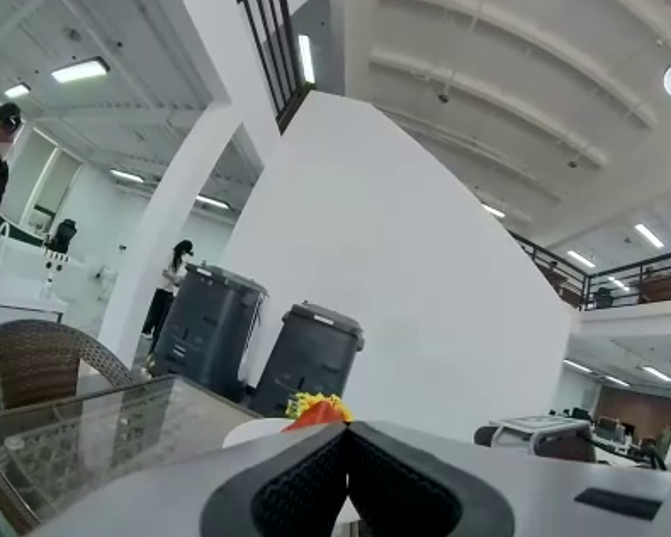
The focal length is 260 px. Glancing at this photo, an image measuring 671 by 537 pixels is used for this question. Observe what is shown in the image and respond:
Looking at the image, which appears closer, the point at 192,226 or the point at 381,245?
the point at 381,245

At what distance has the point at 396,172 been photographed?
257.6 cm

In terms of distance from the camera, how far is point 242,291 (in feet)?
5.508

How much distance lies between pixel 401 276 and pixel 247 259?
1478mm

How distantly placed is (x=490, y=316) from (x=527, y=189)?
17.473 feet

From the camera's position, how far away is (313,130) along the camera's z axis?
274.5cm

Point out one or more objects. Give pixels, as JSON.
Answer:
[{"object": "glass table", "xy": [85, 435]}]

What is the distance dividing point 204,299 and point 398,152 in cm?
236.1

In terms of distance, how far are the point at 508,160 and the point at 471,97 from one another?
1.838 meters

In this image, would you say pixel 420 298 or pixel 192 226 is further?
pixel 192 226

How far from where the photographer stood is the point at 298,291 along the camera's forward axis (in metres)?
2.324

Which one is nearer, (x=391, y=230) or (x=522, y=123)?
(x=391, y=230)

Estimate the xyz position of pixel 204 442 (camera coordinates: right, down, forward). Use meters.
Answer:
(-0.275, 0.351, 0.424)

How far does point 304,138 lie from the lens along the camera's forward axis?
8.936 ft

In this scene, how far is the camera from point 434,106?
189.51 inches

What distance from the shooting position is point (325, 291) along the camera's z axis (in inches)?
91.30

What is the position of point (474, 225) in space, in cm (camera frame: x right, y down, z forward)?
(142.3, -47.0, 243.8)

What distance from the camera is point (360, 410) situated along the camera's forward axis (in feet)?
6.817
